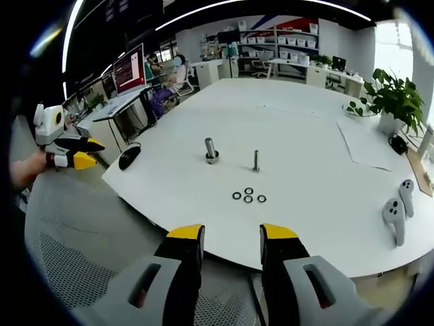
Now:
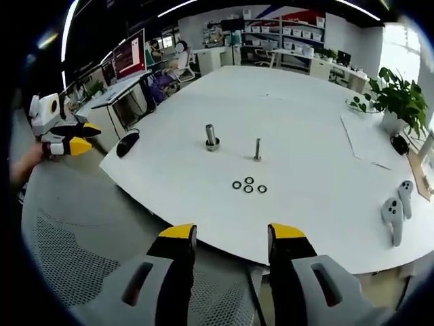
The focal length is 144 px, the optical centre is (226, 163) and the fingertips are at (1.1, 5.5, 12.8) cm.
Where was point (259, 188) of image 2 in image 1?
[258, 197]
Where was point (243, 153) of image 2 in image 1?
[243, 165]
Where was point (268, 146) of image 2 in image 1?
[267, 157]
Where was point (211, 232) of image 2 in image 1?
[214, 242]
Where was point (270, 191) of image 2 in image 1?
[269, 200]
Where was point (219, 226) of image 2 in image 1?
[221, 236]
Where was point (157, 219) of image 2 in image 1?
[160, 229]
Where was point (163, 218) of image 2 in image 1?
[165, 229]
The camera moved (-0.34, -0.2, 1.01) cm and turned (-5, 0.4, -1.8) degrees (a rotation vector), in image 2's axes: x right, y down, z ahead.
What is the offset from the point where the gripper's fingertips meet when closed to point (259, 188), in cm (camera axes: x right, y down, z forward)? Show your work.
Same point in image 1: (258, 197)
Lens distortion: small
With the camera's turn undone = (258, 197) rotated by (5, -0.4, 1.8) degrees = (256, 185)
Disparity in x = 256 - 259 = -3 px, too small to triangulate
Depth by eye ≈ 28.3 cm
Right of the camera ≈ 6.6 cm
Down from the camera ≈ 5.1 cm
Offset = (right, down, depth) - fingertips = (6.6, 5.1, 28.3) - (1.1, 5.5, 12.8) = (5.5, -0.4, 15.5) cm
Would closing now pinch that exact spot? no
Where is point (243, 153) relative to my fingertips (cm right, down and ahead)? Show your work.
Same point in image 1: (243, 165)
Lens distortion: small
With the camera's turn undone = (243, 165) rotated by (5, -0.4, 1.8) degrees = (242, 153)
Disparity in x = 242 - 243 = -1 px, too small to triangulate
Depth by eye ≈ 34.8 cm
Right of the camera = (x - centre x) × depth / focal length = (243 - 226) × 34.8 / 144 = 4.1 cm
Down from the camera = (y - centre y) × depth / focal length = (153 - 163) × 34.8 / 144 = -2.4 cm
Offset = (right, down, depth) - fingertips = (4.1, -2.4, 34.8) - (1.1, 5.5, 12.8) = (3.0, -7.9, 22.0) cm
Would closing now pinch that exact spot? no
